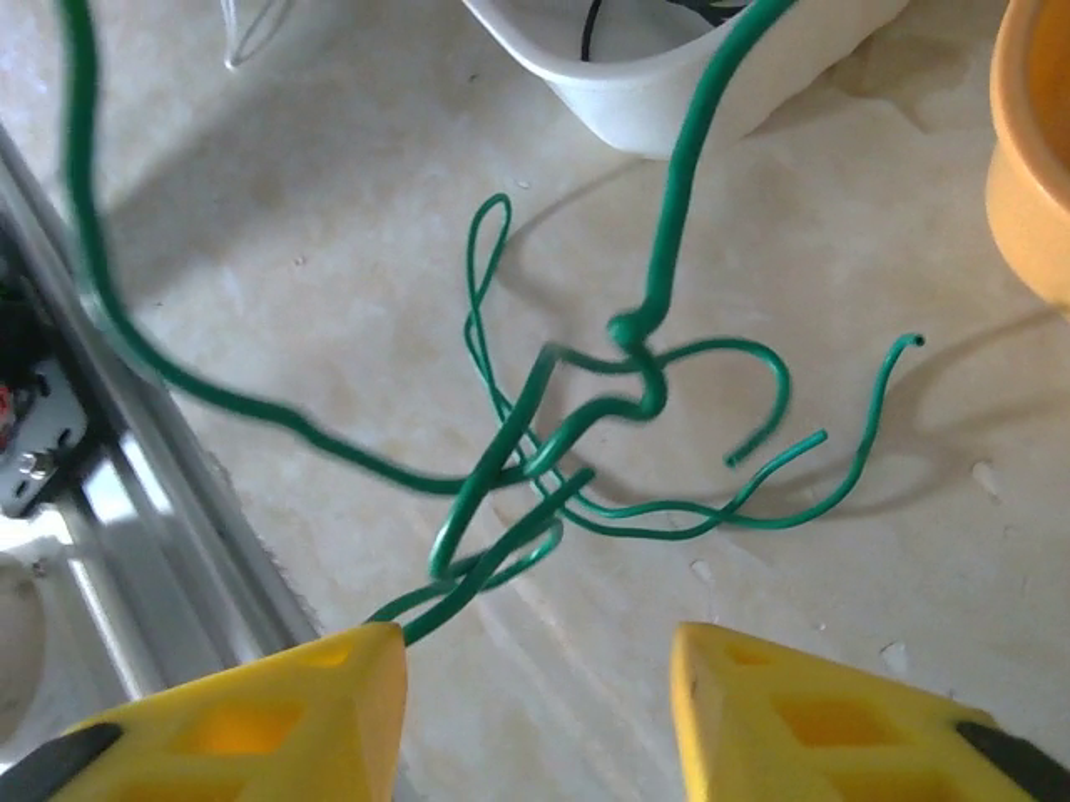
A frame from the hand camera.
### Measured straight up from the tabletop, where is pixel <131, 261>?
0.0 cm

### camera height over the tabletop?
20.9 cm

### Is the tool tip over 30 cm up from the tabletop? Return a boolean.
false

